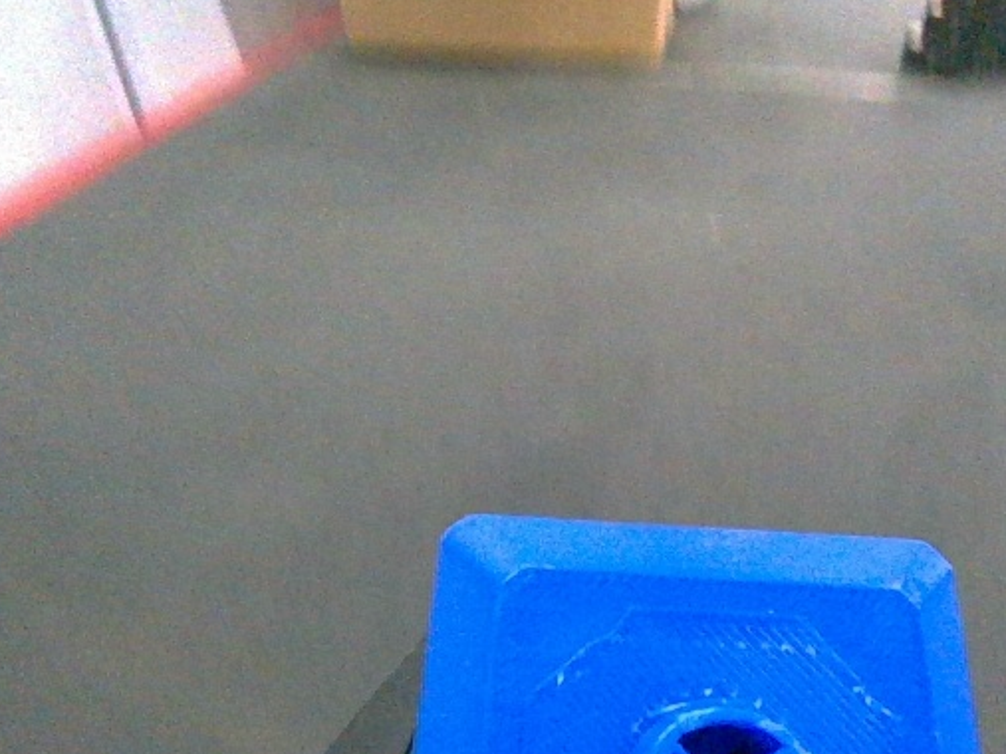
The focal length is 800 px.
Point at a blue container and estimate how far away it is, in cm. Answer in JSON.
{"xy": [679, 717], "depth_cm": 6.5}
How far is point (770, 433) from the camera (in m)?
0.484
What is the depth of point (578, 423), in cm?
48.9
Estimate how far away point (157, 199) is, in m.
0.767
